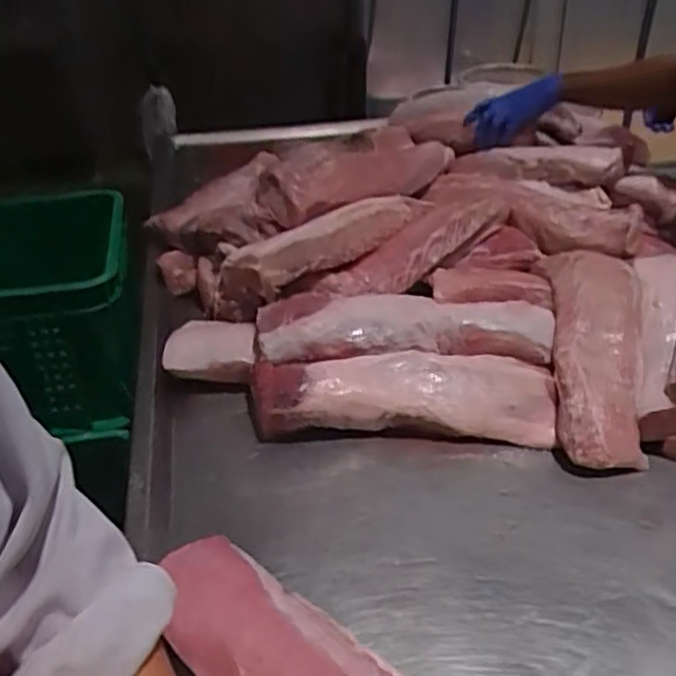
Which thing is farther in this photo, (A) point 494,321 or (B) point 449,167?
(B) point 449,167

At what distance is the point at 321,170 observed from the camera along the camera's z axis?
1.20m

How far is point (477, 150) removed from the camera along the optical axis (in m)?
1.46

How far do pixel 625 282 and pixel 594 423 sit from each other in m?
0.24

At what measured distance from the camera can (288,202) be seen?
113.7cm

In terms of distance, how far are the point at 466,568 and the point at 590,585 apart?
132mm

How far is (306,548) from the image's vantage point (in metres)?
0.80

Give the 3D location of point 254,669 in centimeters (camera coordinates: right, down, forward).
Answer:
(-7.3, 29.0, 62.3)

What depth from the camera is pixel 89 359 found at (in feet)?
3.41

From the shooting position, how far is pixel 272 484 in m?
0.91

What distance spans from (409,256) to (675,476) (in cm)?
49.8

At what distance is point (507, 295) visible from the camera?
109.6cm

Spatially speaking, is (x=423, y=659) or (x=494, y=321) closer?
(x=423, y=659)

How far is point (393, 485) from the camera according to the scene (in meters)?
0.92

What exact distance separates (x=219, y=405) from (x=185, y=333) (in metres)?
0.12

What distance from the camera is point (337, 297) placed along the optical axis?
1.08 m

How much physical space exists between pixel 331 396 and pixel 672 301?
0.52m

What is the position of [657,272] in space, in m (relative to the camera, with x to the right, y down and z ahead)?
(0.488, -0.100, 1.087)

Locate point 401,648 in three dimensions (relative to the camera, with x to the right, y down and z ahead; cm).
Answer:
(6.3, 30.8, 70.5)

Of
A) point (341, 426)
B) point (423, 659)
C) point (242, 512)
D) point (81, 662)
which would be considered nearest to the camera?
point (81, 662)

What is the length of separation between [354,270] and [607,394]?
1.377 ft

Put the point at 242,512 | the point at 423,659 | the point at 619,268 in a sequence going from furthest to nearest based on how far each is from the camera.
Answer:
the point at 619,268 > the point at 242,512 > the point at 423,659

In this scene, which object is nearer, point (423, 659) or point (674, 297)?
point (423, 659)
